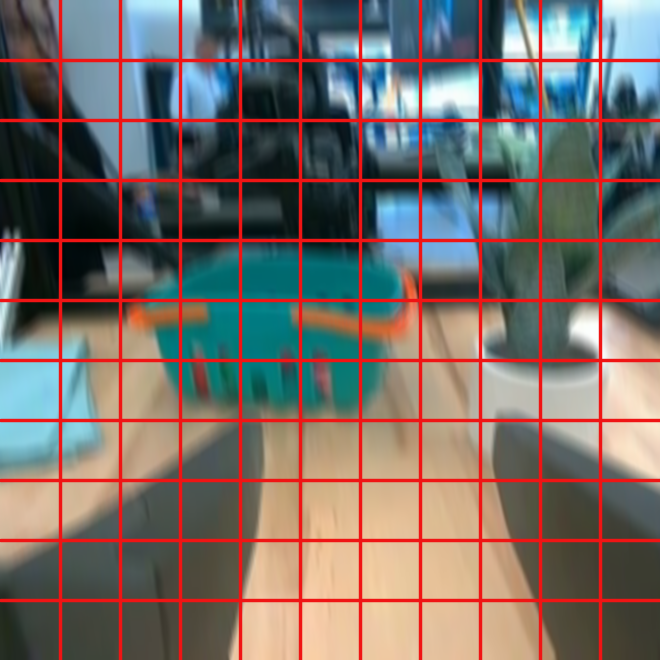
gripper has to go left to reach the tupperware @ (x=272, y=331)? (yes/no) yes
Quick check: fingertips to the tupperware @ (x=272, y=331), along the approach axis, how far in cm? 34.1
